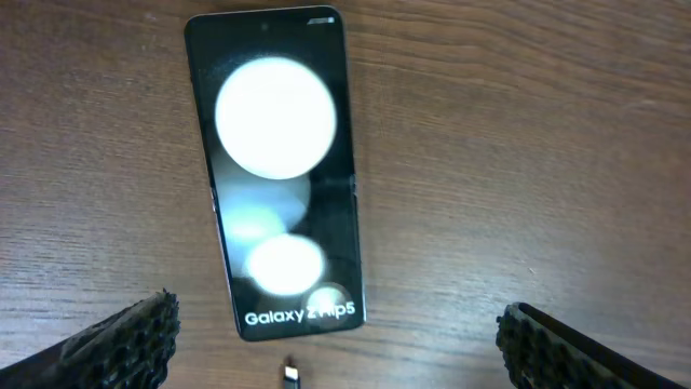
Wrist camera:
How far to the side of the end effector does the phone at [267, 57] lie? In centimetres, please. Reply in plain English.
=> Looks like 3.4 centimetres left.
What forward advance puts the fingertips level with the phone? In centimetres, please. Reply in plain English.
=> About 9.6 centimetres.
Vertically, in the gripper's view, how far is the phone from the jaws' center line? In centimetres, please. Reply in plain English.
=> Shift 5.9 centimetres up to line up.
